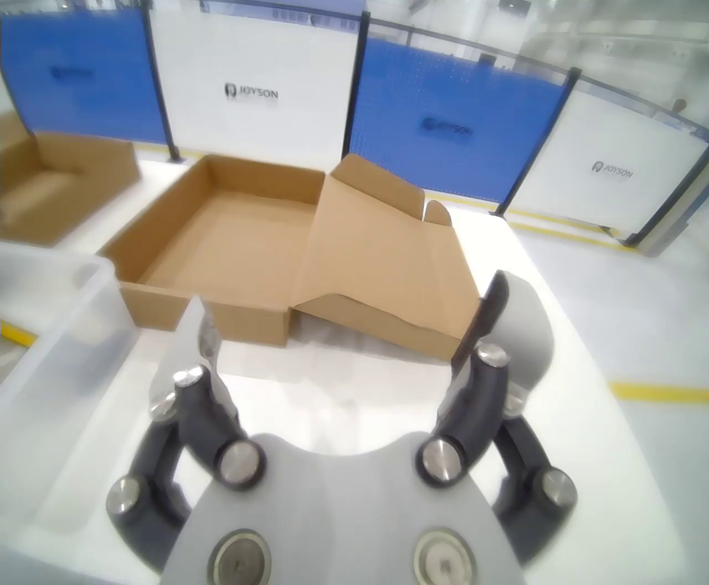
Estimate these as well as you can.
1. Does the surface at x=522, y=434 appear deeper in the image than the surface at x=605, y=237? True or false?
False.
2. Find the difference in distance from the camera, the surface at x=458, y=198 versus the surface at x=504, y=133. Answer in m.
About 0.42 meters further away.
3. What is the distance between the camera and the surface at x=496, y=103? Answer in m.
1.90 meters.
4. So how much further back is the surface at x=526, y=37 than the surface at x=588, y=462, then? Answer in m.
That's about 1.38 meters.
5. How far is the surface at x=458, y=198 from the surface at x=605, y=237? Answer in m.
roughly 1.65 meters
